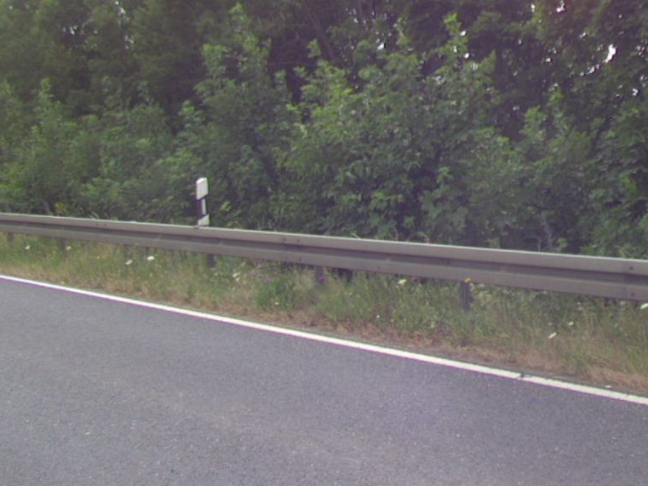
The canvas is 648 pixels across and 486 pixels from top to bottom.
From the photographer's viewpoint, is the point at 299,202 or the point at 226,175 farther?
the point at 226,175

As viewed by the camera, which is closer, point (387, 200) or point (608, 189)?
point (608, 189)

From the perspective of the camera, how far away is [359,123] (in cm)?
1153

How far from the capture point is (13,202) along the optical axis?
1899 cm

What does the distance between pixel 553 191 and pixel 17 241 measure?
9916 millimetres

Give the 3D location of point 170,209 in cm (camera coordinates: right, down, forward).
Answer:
(-260, -57, 1479)

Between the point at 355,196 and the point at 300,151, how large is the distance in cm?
207

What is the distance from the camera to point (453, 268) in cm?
751

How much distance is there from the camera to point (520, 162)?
34.8ft

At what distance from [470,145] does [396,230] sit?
4.48 feet

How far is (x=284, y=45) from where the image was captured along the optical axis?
22795 mm

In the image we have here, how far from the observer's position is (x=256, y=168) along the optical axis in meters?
13.4

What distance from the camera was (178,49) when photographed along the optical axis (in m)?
25.1

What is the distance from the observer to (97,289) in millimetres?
10805

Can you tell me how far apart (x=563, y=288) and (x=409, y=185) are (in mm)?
3774

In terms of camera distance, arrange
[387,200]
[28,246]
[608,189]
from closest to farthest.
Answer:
[608,189]
[387,200]
[28,246]

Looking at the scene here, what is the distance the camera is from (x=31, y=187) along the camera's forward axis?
19244mm

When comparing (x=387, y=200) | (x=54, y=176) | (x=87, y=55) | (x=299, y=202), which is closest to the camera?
(x=387, y=200)

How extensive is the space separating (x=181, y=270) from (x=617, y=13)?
6.06 meters

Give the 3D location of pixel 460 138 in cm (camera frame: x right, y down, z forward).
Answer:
(165, -123, 1012)

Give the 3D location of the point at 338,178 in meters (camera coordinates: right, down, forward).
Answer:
(0.20, -0.84, 11.29)

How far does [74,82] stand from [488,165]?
2406 centimetres

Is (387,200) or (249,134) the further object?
(249,134)
